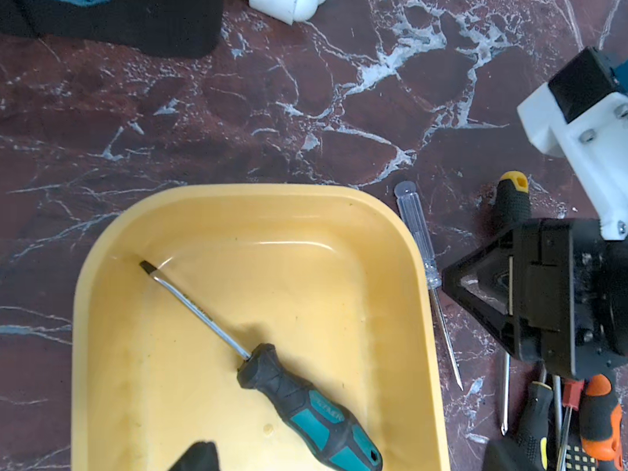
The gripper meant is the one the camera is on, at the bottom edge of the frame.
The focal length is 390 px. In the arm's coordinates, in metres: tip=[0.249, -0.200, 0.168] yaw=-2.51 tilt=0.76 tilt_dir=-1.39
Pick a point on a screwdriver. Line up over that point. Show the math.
Screwdriver: pixel (329, 428)
Where the gripper would land: (259, 382)
Error right in the picture ≈ 0.038 m
Error up in the picture ≈ -0.024 m
Picture right, in the arm's axes = (cos(yaw), sin(yaw)) = (cos(-2.51), sin(-2.51)) = (-0.807, -0.590)
Picture up, in the arm's axes = (-sin(yaw), cos(yaw)) = (0.590, -0.807)
Move = error right × picture right + error up × picture up = 0.038 × (-0.807, -0.590) + (-0.024) × (0.590, -0.807) = (-0.045, -0.003) m
Target = tip + move = (0.249, -0.200) + (-0.045, -0.003) = (0.204, -0.203) m
Length of the move = √((-0.045)² + (-0.003)²) = 0.045 m
Lined up before the move (within 0.02 m)? 0.045 ≥ 0.02, so no
